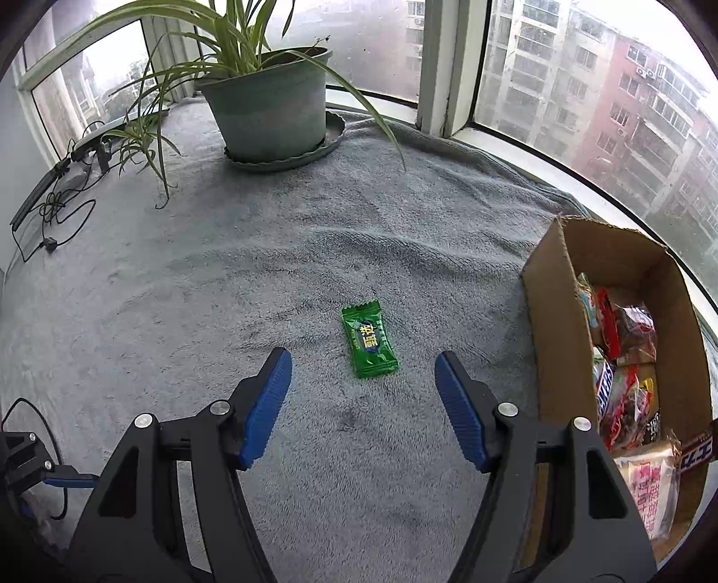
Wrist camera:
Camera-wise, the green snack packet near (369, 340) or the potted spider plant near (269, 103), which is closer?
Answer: The green snack packet.
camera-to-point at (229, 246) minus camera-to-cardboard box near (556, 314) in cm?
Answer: ~8.0 centimeters.
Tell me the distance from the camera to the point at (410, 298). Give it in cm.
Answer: ~18.3 centimeters.
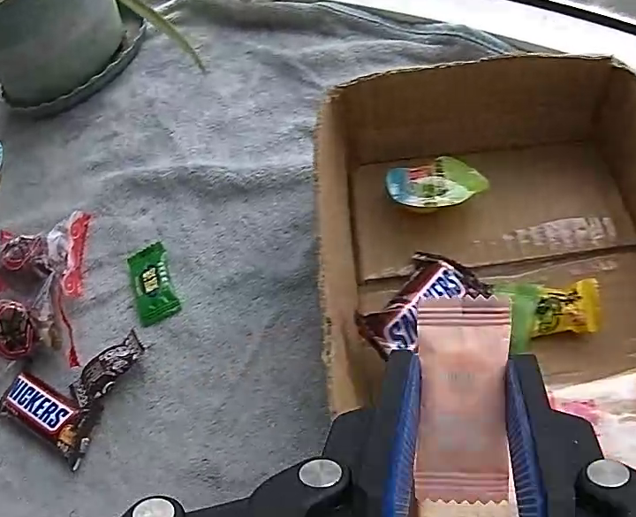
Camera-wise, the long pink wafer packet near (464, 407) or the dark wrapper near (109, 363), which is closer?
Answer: The long pink wafer packet.
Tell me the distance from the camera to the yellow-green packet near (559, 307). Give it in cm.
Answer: ~23.5 centimeters.
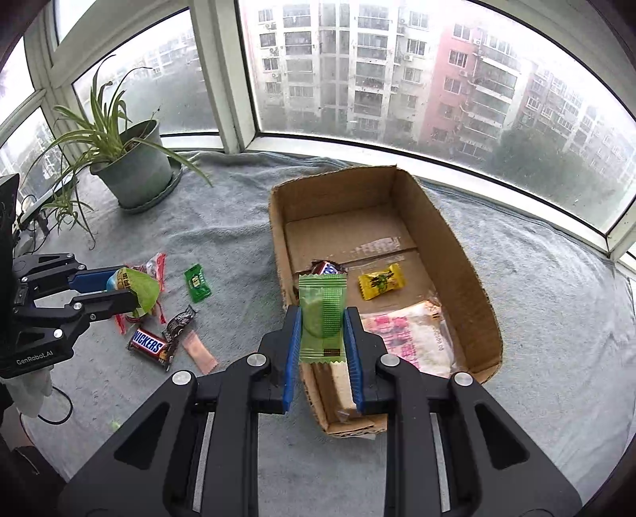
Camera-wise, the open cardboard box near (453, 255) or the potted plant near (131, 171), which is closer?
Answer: The open cardboard box.
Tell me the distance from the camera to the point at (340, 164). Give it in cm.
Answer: ~36.6 centimeters.
